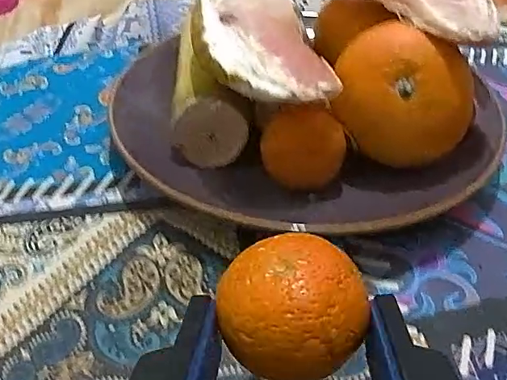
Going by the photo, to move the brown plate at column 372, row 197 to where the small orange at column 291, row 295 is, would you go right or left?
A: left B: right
A
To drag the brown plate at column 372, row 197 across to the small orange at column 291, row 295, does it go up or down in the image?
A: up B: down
B
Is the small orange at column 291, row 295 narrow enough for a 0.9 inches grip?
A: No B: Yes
A
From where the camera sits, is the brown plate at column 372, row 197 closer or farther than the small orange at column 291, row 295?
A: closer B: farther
B
